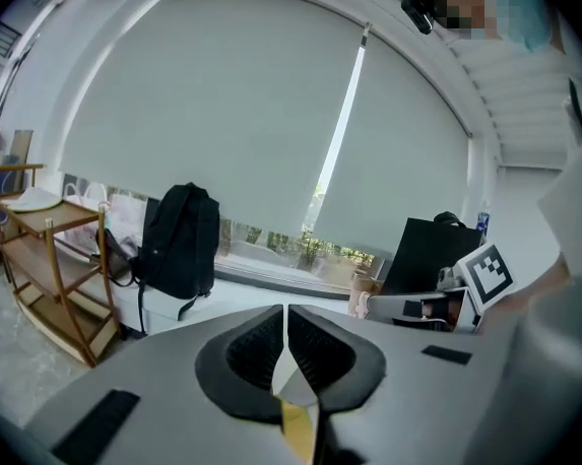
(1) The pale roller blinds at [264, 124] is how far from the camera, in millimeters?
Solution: Around 651 millimeters.
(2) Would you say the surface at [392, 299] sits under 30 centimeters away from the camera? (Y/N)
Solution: Y
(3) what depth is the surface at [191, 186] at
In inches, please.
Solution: 21.6 inches, roughly.
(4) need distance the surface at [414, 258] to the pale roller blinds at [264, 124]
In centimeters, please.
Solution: Just about 94.7 centimeters.
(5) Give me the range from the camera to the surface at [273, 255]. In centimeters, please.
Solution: Its depth is about 130.8 centimeters.
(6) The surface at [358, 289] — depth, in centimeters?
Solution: About 88.3 centimeters from the camera.
